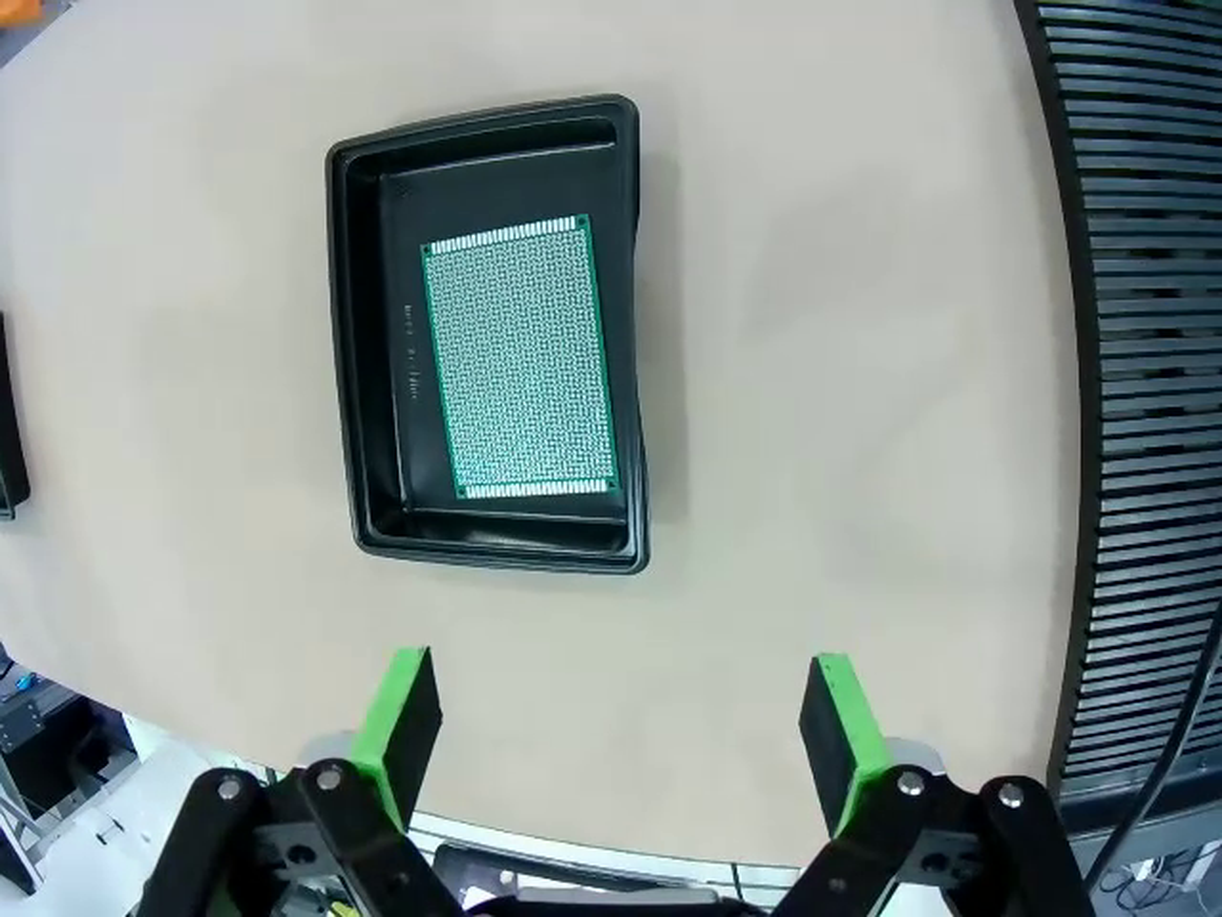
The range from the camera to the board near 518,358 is 29.6 cm.
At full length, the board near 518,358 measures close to 12.0 cm.
